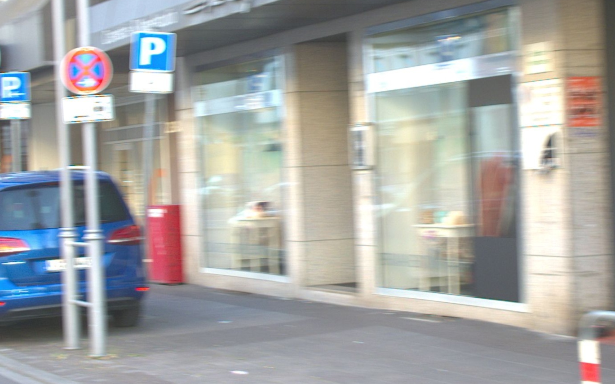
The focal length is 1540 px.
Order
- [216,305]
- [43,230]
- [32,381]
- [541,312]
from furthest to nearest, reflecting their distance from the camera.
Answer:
[216,305] → [43,230] → [541,312] → [32,381]

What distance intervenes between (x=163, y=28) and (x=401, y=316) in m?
4.26

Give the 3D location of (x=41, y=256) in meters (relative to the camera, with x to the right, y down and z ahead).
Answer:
(-2.62, 0.63, 15.11)

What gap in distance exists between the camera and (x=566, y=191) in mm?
13130

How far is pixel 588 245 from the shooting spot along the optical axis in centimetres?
1301

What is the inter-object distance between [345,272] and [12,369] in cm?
561

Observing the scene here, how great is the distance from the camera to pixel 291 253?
2173 centimetres

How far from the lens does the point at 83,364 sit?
13.2 m

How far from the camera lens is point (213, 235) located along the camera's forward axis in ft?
68.6

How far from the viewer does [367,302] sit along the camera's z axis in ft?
54.7

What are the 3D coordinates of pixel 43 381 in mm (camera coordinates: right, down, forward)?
(-2150, 1532, 12477)

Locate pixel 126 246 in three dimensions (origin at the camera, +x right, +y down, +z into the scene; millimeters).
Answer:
(-1824, 550, 15491)

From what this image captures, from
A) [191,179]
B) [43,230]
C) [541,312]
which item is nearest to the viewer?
[541,312]

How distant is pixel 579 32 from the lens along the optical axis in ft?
42.6

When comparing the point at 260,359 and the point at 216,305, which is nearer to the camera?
the point at 260,359

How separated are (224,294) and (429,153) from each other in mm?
3909

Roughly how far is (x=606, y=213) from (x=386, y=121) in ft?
11.9

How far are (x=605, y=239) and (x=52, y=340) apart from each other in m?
5.55

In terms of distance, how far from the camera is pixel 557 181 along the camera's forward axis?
1331 centimetres

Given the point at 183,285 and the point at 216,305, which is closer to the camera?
the point at 216,305

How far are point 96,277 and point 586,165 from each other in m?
5.14

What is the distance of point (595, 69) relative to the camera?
1304 centimetres

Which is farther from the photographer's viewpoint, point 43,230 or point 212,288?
point 212,288
